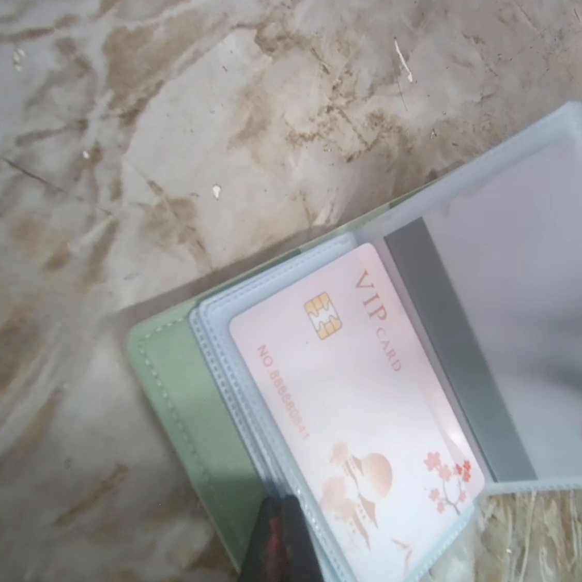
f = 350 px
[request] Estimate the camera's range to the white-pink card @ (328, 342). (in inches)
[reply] 4 in, roughly.
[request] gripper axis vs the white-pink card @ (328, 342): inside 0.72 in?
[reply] no
